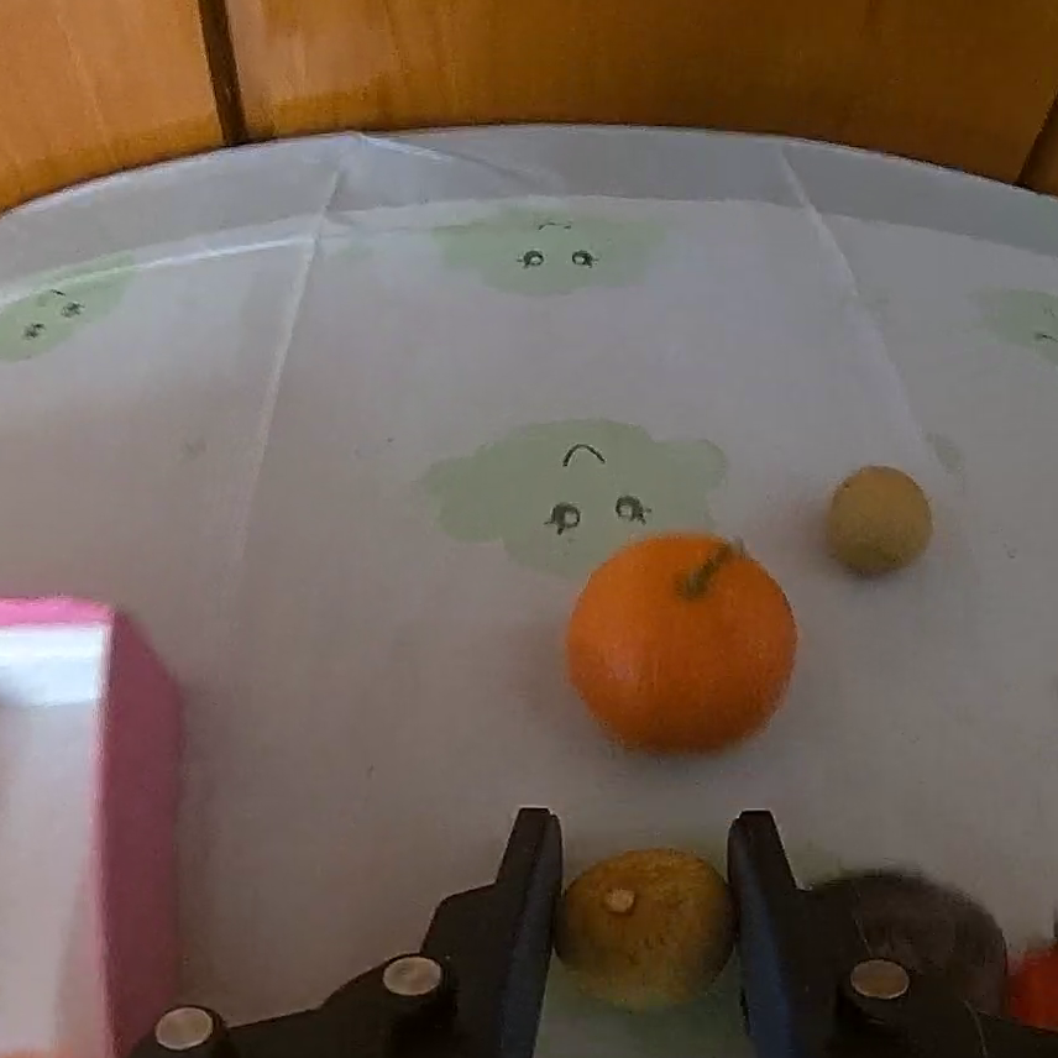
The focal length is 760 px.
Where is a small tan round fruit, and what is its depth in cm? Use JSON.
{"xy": [879, 519], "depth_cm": 15.6}
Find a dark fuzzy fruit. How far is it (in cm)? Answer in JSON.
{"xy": [914, 915], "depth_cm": 11.1}
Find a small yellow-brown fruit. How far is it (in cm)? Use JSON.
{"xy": [644, 942], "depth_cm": 9.8}
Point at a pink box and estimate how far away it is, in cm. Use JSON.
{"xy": [141, 736], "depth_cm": 10.8}
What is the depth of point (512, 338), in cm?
18.7
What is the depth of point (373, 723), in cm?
13.6
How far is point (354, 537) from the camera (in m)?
0.153
